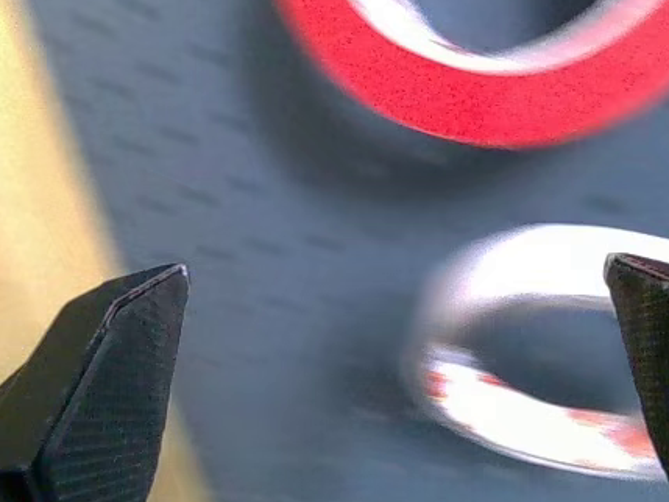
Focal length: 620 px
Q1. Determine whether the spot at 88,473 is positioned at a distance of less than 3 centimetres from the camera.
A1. No

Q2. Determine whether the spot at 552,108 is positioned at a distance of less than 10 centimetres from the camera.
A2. No

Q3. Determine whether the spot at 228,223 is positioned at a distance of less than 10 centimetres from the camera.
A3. No

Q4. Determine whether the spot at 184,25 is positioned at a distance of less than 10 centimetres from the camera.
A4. No

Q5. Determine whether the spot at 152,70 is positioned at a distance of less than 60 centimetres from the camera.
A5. Yes

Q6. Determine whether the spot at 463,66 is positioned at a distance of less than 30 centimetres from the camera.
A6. Yes

